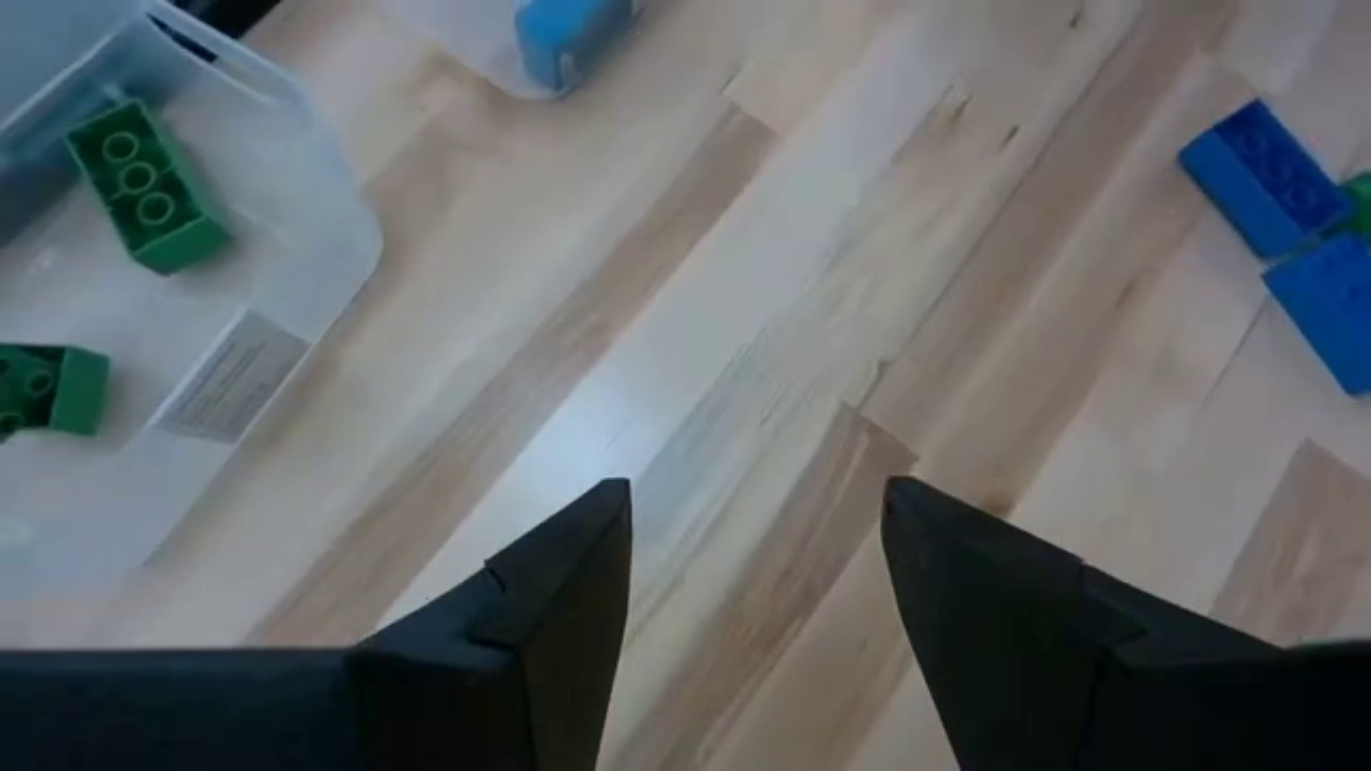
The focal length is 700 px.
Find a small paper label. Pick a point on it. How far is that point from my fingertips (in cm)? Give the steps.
Where the fingertips would meet: at (756, 513), depth ≈ 11.0 cm
Small paper label: at (221, 384), depth ≈ 24.2 cm
Ahead = object depth − fingertip depth = 24.2 − 11.0 = 13.2 cm
Right of the fingertips ≈ -17.5 cm
Down from the fingertips ≈ -2.2 cm
Total distance = √(ahead² + right² + down²) = √(13.2² + (-17.5)² + (-2.2)²) = 22.0 cm
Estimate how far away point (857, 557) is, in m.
0.280
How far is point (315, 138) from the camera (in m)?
0.307
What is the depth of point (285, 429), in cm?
28.0
